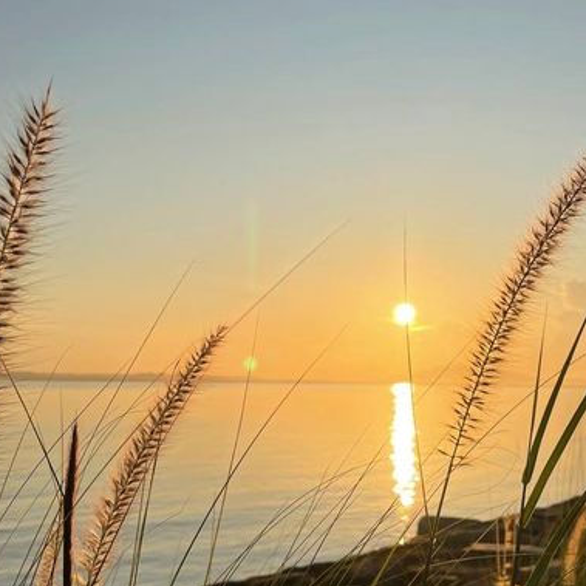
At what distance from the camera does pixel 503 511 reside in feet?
13.6

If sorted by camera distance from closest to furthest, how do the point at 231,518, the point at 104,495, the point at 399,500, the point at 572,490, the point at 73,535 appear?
1. the point at 73,535
2. the point at 104,495
3. the point at 399,500
4. the point at 572,490
5. the point at 231,518

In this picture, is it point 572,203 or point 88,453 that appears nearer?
point 572,203

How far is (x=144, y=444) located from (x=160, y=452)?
4 cm

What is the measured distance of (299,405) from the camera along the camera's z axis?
78.3m

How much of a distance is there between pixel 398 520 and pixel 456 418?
2.80 ft

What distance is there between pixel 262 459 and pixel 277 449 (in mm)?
3334

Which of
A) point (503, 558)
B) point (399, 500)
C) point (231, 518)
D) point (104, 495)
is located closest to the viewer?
point (104, 495)

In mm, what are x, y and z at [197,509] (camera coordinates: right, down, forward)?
(-1309, 2957, 15645)

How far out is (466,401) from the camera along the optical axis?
2293 mm

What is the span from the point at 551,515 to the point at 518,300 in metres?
9.50

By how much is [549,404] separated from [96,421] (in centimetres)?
169

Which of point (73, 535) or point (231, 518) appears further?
point (231, 518)

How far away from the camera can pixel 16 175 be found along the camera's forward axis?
5.42ft

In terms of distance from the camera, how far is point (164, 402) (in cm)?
187

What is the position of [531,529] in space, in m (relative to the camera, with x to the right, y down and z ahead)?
(2.18, 2.16, 10.39)

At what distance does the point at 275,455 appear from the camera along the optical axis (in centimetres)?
2633

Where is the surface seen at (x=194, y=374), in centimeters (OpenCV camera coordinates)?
(-17, 14, 193)

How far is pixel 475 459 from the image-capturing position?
239 cm

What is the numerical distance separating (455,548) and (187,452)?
1636 centimetres

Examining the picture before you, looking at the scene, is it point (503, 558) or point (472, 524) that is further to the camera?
point (472, 524)

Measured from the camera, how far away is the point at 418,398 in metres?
2.95

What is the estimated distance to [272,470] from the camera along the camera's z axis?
862 inches
